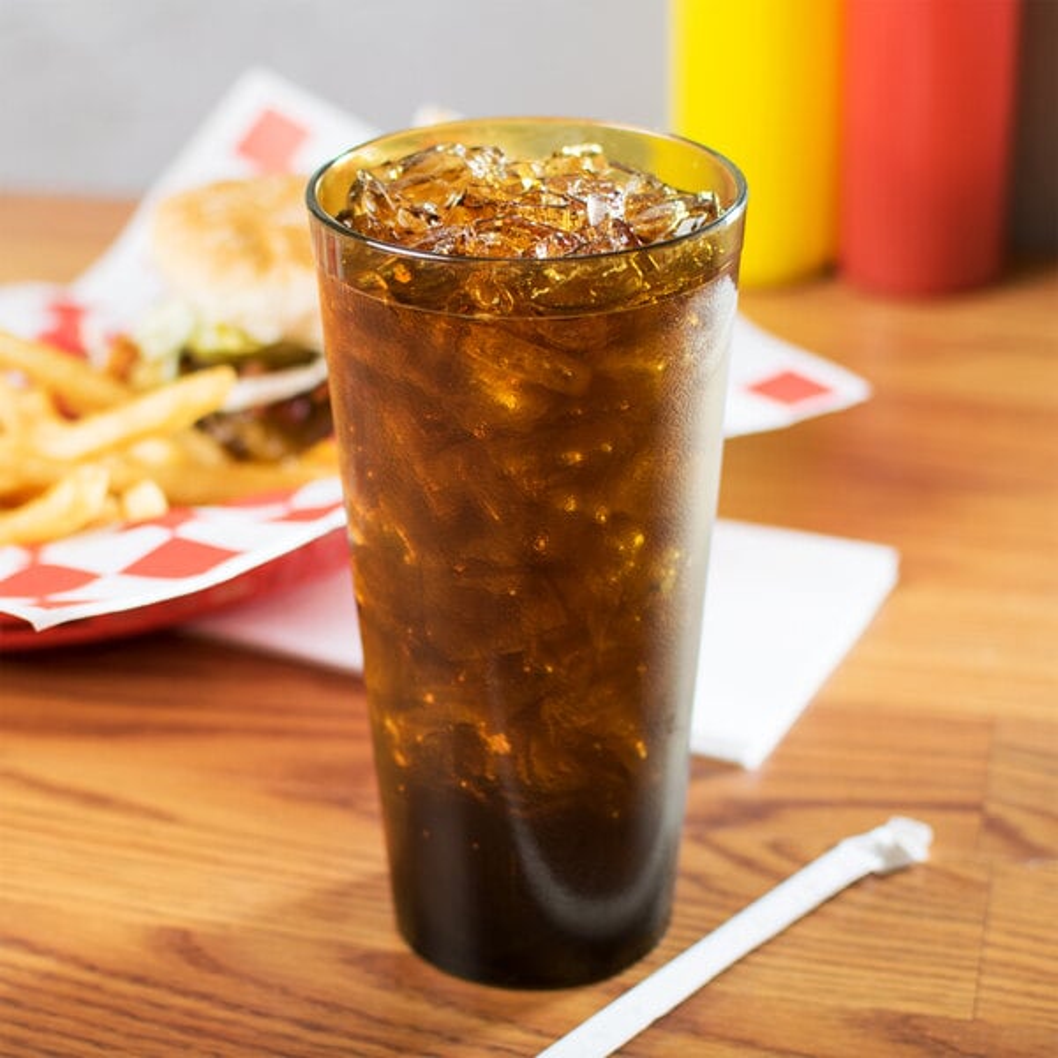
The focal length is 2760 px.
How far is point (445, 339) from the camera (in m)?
0.523
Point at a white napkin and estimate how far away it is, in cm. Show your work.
Location: (741, 637)
Edge pixels: (196, 632), (868, 621)
Size in the image = √((868 − 196)² + (632 − 621)²) = 672 px
Real size ≈ 17.0 cm
Distance = focal length × real size / size in the image = 2760 × 17.0 / 672 = 69.8 cm
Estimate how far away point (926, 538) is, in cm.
74.8
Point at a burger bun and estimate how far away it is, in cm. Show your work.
Location: (242, 256)
Edge pixels: (177, 193), (321, 337)
Size in the image = √((321 − 177)² + (337 − 193)²) = 204 px
Real size ≈ 6.1 cm
Distance = focal length × real size / size in the image = 2760 × 6.1 / 204 = 82.5 cm
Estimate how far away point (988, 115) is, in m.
0.869
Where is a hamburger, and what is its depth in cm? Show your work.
Location: (238, 312)
Edge pixels: (214, 186), (270, 457)
Size in the image = √((270 − 214)² + (457 − 186)²) = 277 px
Real size ≈ 8.3 cm
Distance = focal length × real size / size in the image = 2760 × 8.3 / 277 = 82.7 cm
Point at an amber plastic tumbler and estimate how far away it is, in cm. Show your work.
Location: (528, 556)
Edge pixels: (528, 119), (528, 986)
Size in the image = 986 − 119 = 867 px
Real size ≈ 17.2 cm
Distance = focal length × real size / size in the image = 2760 × 17.2 / 867 = 54.8 cm
